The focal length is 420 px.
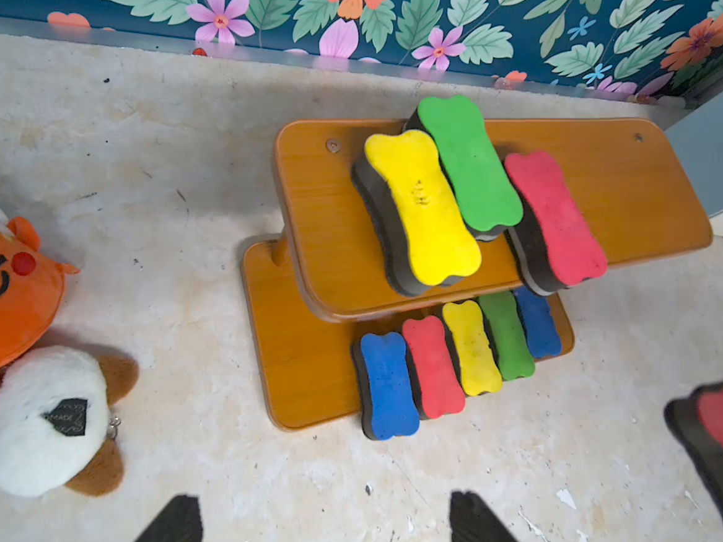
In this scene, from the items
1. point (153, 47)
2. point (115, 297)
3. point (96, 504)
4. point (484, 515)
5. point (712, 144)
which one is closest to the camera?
point (484, 515)

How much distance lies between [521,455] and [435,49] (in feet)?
1.351

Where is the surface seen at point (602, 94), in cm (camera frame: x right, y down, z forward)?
(35.6, -24.6, 64.7)

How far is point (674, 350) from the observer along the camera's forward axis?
1.559ft

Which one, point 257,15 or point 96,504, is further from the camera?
point 257,15

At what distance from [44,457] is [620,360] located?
0.489m

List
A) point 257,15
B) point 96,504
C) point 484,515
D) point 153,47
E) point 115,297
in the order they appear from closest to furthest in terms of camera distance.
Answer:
point 484,515, point 96,504, point 115,297, point 153,47, point 257,15

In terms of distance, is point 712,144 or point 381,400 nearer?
point 381,400

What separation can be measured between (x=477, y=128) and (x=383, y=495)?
0.240 metres

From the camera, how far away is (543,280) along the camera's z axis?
0.705ft

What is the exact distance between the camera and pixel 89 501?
0.768 feet

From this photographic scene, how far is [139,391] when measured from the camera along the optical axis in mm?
264

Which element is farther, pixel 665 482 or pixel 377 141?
pixel 665 482

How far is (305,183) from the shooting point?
0.195 m

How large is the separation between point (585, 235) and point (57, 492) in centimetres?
32.6

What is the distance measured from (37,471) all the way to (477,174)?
0.271m

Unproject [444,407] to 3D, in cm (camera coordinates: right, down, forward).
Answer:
(6.0, 9.5, 31.0)

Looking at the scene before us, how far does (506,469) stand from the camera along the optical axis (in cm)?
34.6

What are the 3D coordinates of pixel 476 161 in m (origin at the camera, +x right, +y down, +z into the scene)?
(0.057, -0.051, 0.213)

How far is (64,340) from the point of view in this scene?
0.257 meters

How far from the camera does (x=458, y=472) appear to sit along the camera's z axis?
1.082ft

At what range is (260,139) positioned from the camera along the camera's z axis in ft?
1.203

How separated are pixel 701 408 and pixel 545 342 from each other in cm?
18.3
